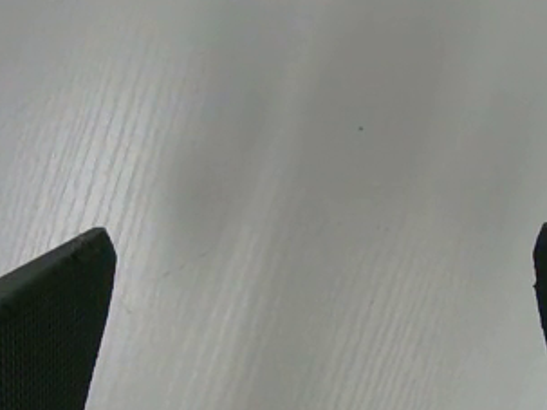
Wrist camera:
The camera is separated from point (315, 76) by 292 mm.
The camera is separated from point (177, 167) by 291 mm.
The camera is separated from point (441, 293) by 306 mm.
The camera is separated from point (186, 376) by 301 mm.
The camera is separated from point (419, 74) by 296 mm.
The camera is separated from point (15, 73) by 282 mm.
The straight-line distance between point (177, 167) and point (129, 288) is 53 mm.
